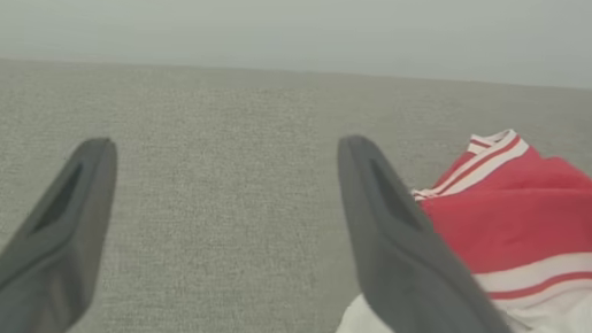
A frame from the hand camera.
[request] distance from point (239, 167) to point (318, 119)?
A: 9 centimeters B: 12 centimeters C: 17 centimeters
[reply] A
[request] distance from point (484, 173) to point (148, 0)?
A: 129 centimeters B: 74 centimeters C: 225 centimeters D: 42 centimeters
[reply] D
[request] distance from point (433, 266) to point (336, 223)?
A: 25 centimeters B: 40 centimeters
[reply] A
